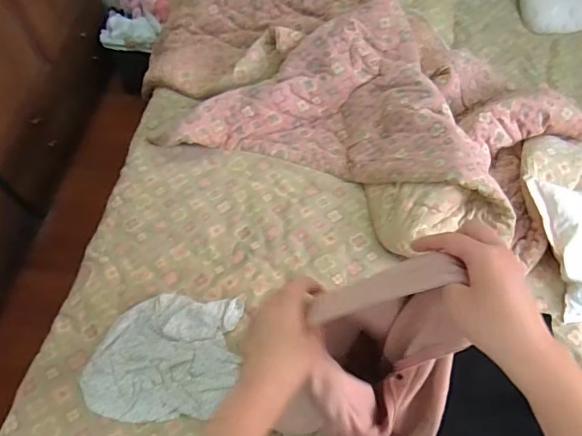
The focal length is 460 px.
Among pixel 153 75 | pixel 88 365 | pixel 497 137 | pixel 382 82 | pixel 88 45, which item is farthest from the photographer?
pixel 88 45

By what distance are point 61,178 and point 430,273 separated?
5.580 ft

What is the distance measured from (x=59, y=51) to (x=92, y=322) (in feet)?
3.533

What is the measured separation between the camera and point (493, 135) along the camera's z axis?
114.4 cm

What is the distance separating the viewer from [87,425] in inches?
37.69

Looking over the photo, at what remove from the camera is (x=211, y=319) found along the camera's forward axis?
1018 mm

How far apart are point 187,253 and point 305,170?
15.04 inches

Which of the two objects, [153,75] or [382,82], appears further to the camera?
[153,75]

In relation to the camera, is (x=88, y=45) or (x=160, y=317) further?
(x=88, y=45)

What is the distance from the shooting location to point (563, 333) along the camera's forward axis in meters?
0.952

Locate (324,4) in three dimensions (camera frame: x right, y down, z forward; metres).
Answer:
(0.105, -0.614, 1.407)

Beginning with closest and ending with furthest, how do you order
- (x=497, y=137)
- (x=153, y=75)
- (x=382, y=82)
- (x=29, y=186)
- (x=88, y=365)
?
1. (x=88, y=365)
2. (x=497, y=137)
3. (x=382, y=82)
4. (x=153, y=75)
5. (x=29, y=186)

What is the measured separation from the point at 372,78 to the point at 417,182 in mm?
350

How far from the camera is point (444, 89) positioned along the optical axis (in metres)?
1.227

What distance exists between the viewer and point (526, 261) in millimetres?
1032

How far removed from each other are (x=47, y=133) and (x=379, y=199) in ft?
4.003

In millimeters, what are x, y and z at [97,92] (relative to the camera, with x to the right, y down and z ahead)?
(-748, -481, 1969)

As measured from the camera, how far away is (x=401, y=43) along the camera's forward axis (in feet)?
4.228

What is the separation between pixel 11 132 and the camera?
1.587 metres

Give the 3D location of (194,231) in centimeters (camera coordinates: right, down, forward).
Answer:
(-23.9, 3.8, 120.1)

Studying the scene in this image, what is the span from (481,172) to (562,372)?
2.515 ft

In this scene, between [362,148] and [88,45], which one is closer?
[362,148]

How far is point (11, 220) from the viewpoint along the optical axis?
1.620 m
